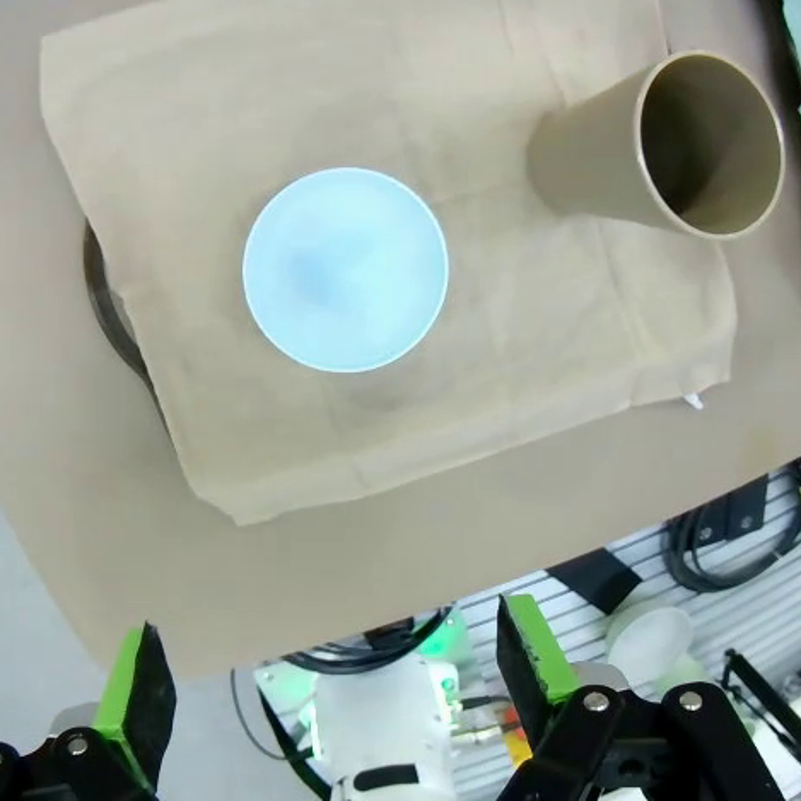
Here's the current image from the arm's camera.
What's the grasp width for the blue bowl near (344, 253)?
Approx. 11.5 cm.
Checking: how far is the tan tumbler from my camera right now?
Approx. 30.4 cm.
